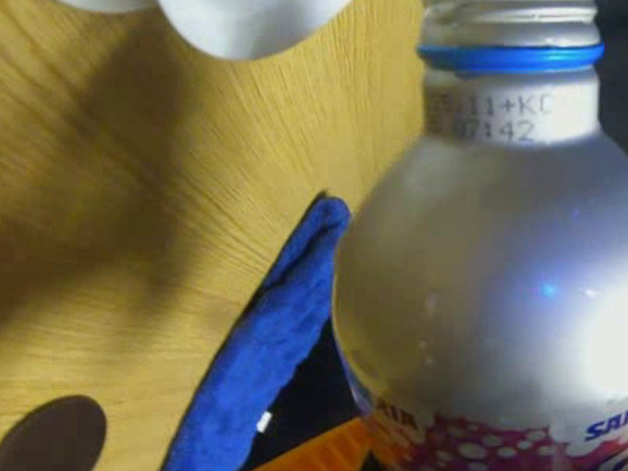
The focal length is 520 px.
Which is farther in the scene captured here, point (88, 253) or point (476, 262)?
point (88, 253)

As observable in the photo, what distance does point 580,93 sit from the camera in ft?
0.21

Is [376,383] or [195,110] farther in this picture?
[195,110]

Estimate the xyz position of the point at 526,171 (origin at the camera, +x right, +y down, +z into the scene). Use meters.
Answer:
(0.029, -0.010, 0.064)

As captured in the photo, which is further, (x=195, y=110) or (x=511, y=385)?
(x=195, y=110)

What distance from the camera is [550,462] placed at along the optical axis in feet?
0.23

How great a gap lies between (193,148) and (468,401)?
16.3 cm

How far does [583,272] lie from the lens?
0.195 ft

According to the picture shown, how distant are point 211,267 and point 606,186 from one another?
225 mm

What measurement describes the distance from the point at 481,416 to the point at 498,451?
0.033 ft

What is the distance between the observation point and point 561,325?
60 mm

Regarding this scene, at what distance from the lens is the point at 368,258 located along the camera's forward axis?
7.8 cm

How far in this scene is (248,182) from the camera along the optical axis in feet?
0.85

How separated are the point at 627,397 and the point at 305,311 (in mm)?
310

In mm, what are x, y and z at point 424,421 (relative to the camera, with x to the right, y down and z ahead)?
(15, 34, 74)

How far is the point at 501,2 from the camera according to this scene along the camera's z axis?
0.195 ft

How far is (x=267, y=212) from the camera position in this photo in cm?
29.7

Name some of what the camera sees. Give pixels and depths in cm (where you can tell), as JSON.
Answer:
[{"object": "blue cloth", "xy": [253, 363], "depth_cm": 33.5}, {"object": "brown coaster", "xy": [47, 452]}]
